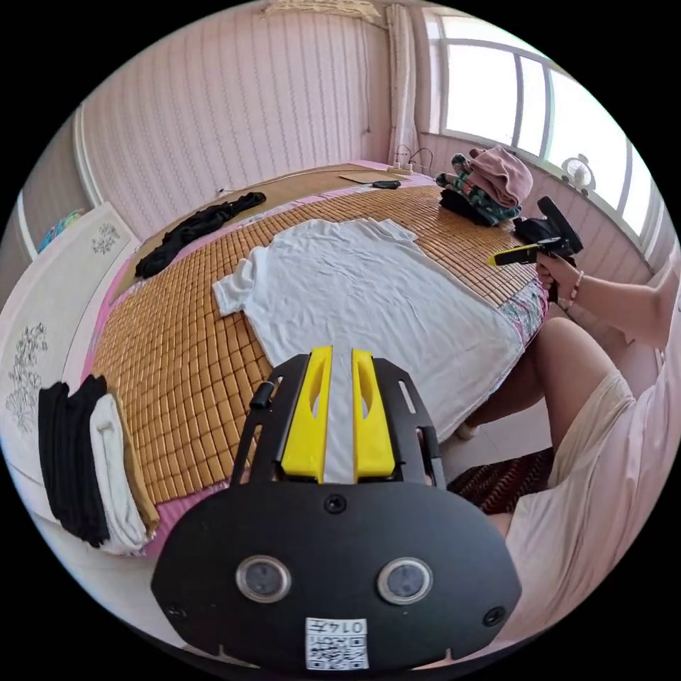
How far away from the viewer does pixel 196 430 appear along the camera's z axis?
11.76 inches

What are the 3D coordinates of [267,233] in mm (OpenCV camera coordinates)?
(-293, -452, 683)

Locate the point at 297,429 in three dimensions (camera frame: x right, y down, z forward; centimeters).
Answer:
(-1.7, 3.2, 7.3)

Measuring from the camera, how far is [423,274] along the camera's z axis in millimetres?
480

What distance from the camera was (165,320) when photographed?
0.473 meters

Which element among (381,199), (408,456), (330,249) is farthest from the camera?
(381,199)

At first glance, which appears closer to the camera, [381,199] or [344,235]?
[344,235]

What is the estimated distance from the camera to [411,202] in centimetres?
78.4

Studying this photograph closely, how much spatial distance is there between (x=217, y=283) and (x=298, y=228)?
0.347 m

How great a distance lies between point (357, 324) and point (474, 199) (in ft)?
2.625

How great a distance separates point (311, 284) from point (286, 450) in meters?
0.465

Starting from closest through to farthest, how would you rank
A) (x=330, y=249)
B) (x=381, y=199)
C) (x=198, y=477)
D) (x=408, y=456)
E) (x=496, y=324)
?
1. (x=408, y=456)
2. (x=198, y=477)
3. (x=496, y=324)
4. (x=330, y=249)
5. (x=381, y=199)

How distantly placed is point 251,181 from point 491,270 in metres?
1.933

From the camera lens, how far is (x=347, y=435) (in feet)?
0.962

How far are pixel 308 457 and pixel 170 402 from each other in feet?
1.501

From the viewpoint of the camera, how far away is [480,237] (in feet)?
1.969

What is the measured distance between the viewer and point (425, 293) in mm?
442

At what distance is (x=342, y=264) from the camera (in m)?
0.521

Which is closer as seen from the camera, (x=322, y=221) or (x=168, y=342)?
(x=168, y=342)

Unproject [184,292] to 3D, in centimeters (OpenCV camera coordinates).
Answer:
(-53.3, -18.6, 53.6)

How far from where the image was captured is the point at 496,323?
1.273 feet

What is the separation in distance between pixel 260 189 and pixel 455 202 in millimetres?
1366

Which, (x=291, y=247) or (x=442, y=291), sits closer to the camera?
(x=442, y=291)
